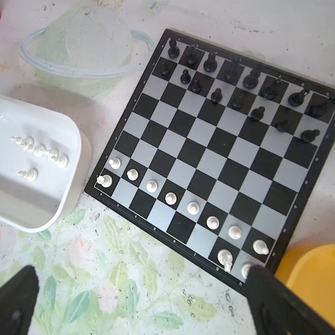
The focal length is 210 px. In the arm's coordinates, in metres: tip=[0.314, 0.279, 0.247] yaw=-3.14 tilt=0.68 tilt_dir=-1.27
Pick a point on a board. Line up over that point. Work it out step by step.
Board: at (223, 144)
Going straight down, the gripper lands at: (174, 220)
Error right in the image ≈ 0.072 m
Error up in the image ≈ 0.099 m
Image right, in the arm's axes = (cos(yaw), sin(yaw)) = (cos(-3.14), sin(-3.14)) = (-1.000, -0.002)
Image up, in the arm's axes = (-sin(yaw), cos(yaw)) = (0.002, -1.000)
Move = error right · image right + error up · image up = 0.072 · (-1.000, -0.002) + 0.099 · (0.002, -1.000) = (-0.072, -0.099) m
New position = tip + move = (0.314, 0.279) + (-0.072, -0.099) = (0.242, 0.180) m
Distance to move = √((-0.072)² + (-0.099)²) = 0.122 m
Already lined up (within 0.02 m)? 0.122 ≥ 0.02, so no
